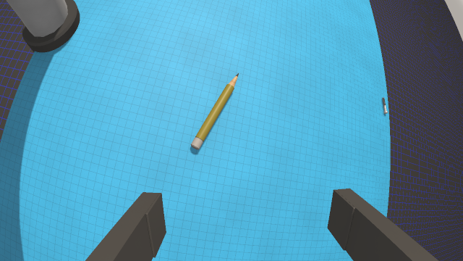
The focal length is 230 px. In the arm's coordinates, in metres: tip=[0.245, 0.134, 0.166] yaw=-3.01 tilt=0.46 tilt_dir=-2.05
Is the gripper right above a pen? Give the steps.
Pen: pixel (213, 114)
Going straight down, the gripper lands at: (199, 197)
Offset right in the image: about 0.013 m
Offset up in the image: about 0.094 m
Image right, in the arm's axes = (cos(yaw), sin(yaw)) = (cos(-3.01), sin(-3.01)) = (-0.991, -0.131)
Image up, in the arm's axes = (-sin(yaw), cos(yaw)) = (0.131, -0.991)
Move = offset right * image right + offset up * image up = 0.013 * (-0.991, -0.131) + 0.094 * (0.131, -0.991) = (-0.001, -0.095) m
New position = tip + move = (0.245, 0.134) + (-0.001, -0.095) = (0.244, 0.039) m
Distance to move = sqrt((-0.001)^2 + (-0.095)^2) = 0.095 m
Lined up (within 0.02 m)? 0.095 >= 0.02, so no
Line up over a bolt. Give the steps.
Bolt: pixel (384, 106)
Going straight down, the gripper lands at: (199, 197)
Offset right in the image: about 0.341 m
Offset up in the image: about 0.145 m
Image right, in the arm's axes = (cos(yaw), sin(yaw)) = (cos(-3.01), sin(-3.01)) = (-0.991, -0.131)
Image up, in the arm's axes = (-sin(yaw), cos(yaw)) = (0.131, -0.991)
Move = offset right * image right + offset up * image up = 0.341 * (-0.991, -0.131) + 0.145 * (0.131, -0.991) = (-0.319, -0.188) m
New position = tip + move = (0.245, 0.134) + (-0.319, -0.188) = (-0.074, -0.054) m
Distance to move = sqrt((-0.319)^2 + (-0.188)^2) = 0.370 m
Already lined up (within 0.02 m)? 0.370 >= 0.02, so no
